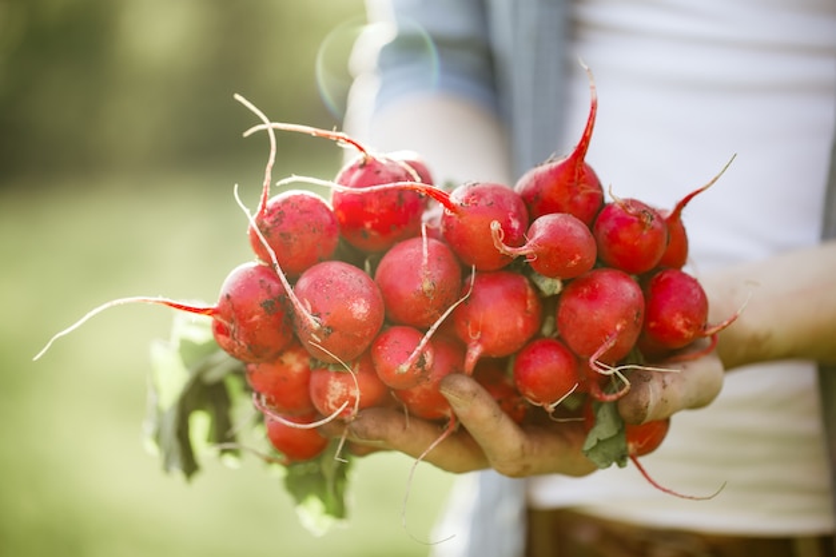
I'm trying to figure out if the bunch of radish seen at (449,290) or the green radish leaf seen at (190,396) is closer to the camera. Which? Reply in plain English. -> Between the bunch of radish seen at (449,290) and the green radish leaf seen at (190,396), the one more in the foreground is the bunch of radish.
Before the grasp: does the green radish leaf seen at (190,396) fit within a 1.1 in grip aperture? -> No
